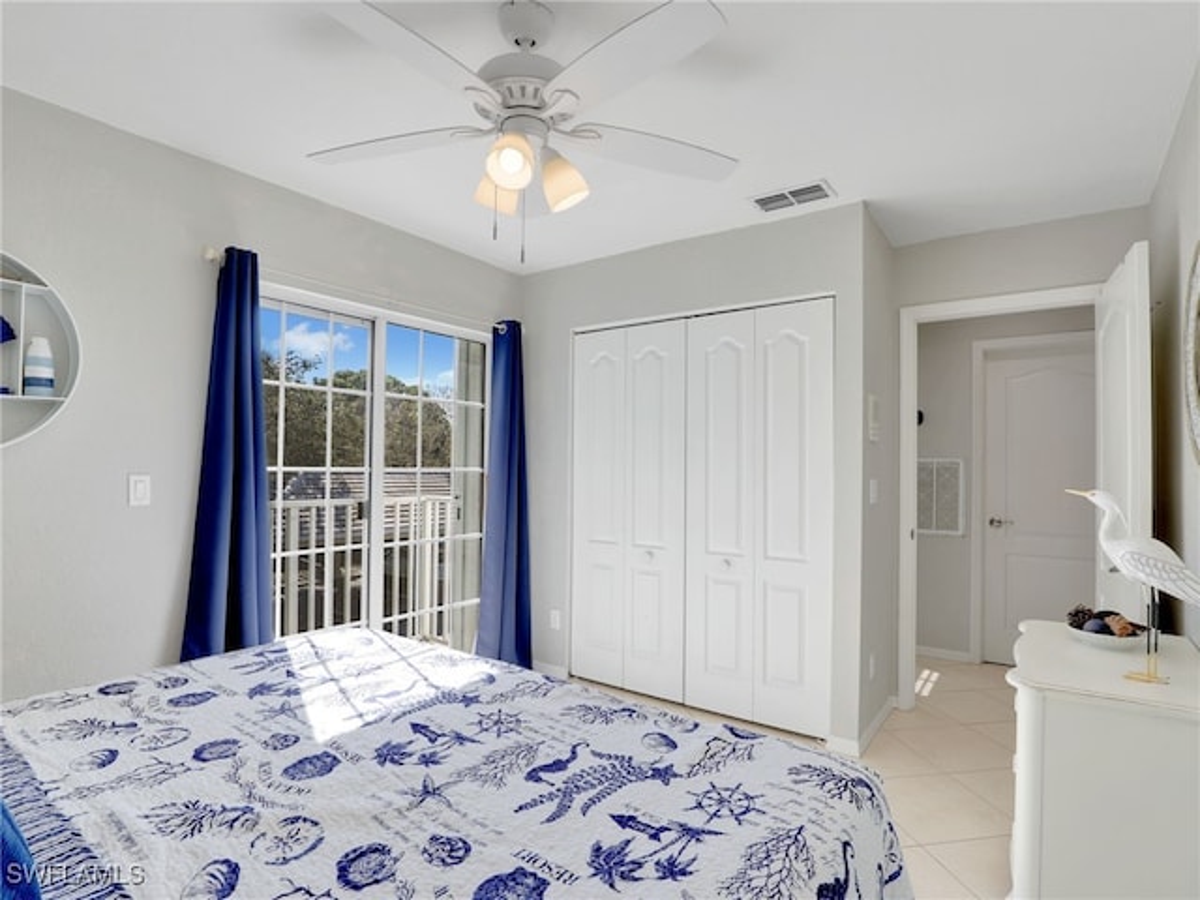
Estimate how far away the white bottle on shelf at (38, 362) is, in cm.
223.0
